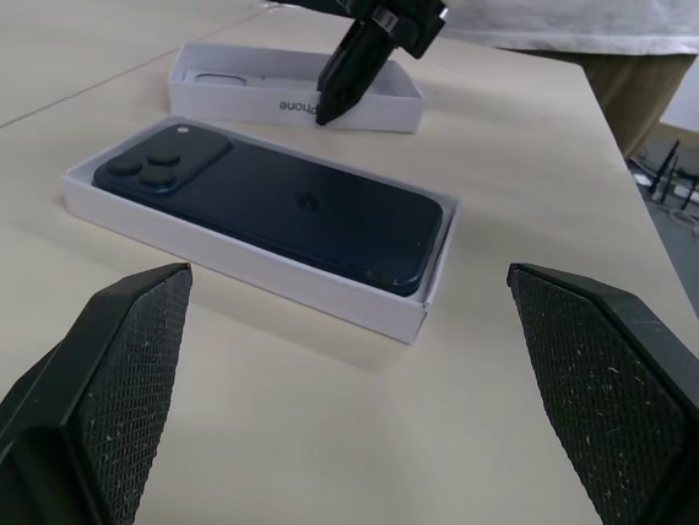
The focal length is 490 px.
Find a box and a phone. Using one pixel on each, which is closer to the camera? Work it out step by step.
Box: pixel (373, 308), depth: about 18.8 cm
Phone: pixel (206, 172), depth: about 23.3 cm
Comparison: 18.8 < 23.3
Answer: box
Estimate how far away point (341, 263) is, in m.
0.190
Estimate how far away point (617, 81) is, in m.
0.859
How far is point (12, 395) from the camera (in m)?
0.061
